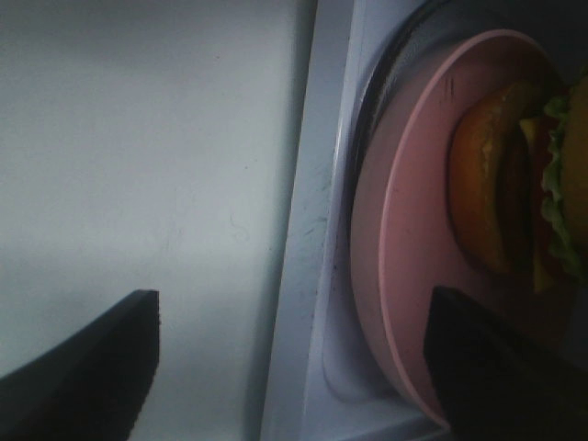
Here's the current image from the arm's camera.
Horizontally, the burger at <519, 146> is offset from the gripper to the right.
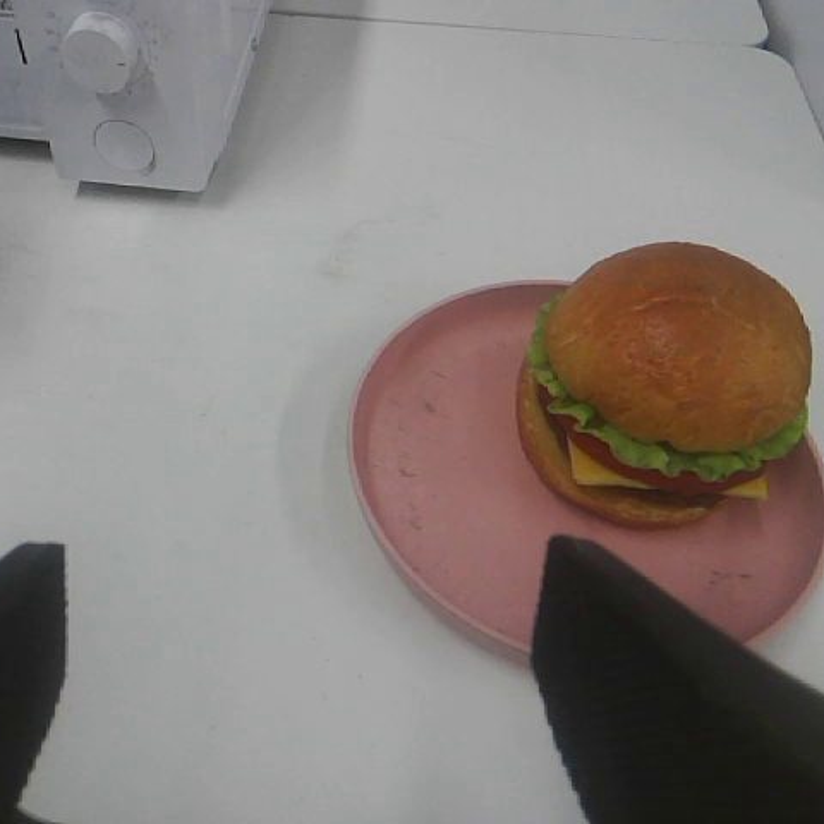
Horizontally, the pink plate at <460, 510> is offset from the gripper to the right.
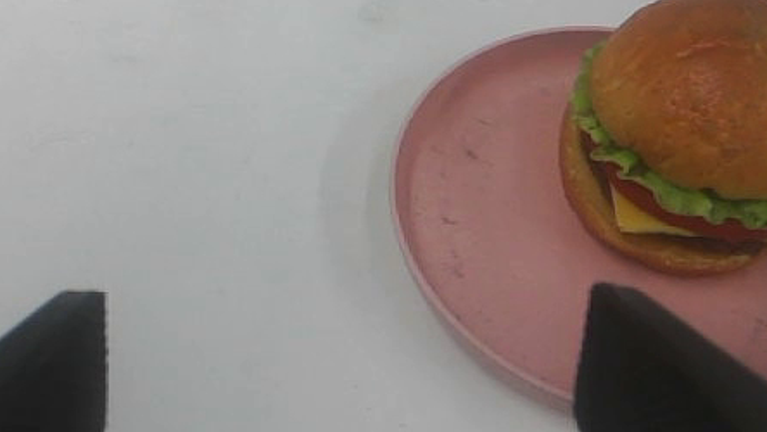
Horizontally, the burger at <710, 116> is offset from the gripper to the right.
